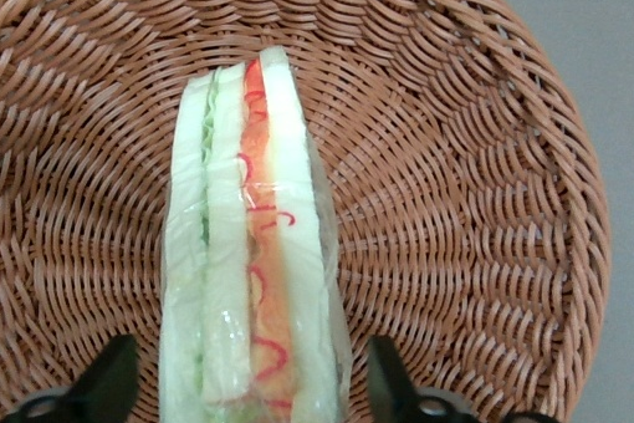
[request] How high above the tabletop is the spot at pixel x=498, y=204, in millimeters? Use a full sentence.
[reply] The spot at pixel x=498, y=204 is 29 millimetres above the tabletop.
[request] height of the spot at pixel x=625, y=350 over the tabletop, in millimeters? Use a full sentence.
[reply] The spot at pixel x=625, y=350 is 0 millimetres above the tabletop.
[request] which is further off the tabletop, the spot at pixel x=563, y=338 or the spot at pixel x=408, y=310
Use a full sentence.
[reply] The one that's higher is the spot at pixel x=563, y=338.
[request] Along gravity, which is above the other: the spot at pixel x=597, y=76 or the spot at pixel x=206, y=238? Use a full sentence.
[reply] The one that's higher is the spot at pixel x=206, y=238.
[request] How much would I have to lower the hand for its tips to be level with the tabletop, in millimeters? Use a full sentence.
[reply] The fingertips are 87 millimetres off the tabletop.
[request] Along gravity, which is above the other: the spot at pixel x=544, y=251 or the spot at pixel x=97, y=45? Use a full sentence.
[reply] The one that's higher is the spot at pixel x=544, y=251.
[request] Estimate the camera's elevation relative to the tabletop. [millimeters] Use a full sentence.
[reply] The lens's height over the tabletop is 243 millimetres.
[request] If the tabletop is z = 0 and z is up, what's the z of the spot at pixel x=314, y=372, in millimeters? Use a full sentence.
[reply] Relative to the tabletop, the height of the spot at pixel x=314, y=372 is 126 millimetres.
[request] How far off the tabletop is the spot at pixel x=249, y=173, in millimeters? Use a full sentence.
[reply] Measured up from the tabletop, the spot at pixel x=249, y=173 is at 90 millimetres.
